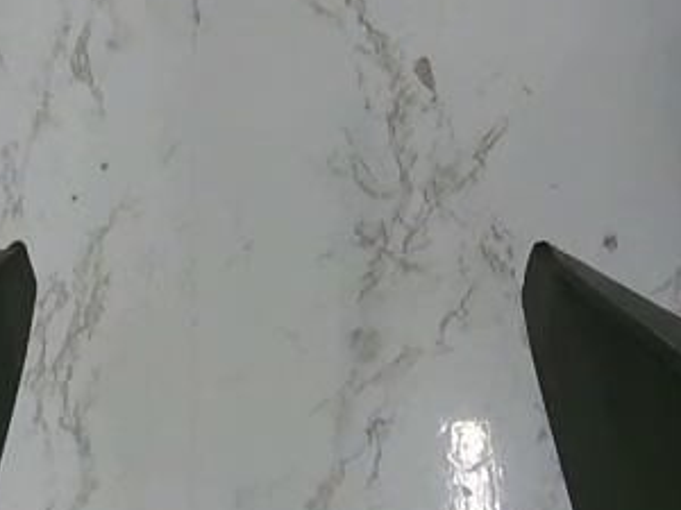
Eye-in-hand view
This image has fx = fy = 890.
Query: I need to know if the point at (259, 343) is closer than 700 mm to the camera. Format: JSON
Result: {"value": true}
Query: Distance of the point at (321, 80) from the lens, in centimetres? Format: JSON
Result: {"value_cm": 36.4}
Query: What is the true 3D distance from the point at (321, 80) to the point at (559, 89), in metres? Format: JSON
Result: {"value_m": 0.099}
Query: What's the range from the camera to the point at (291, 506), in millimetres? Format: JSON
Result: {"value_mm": 348}
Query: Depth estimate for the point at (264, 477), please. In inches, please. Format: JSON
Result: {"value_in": 14.0}
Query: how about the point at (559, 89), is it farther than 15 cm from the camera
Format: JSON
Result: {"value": true}
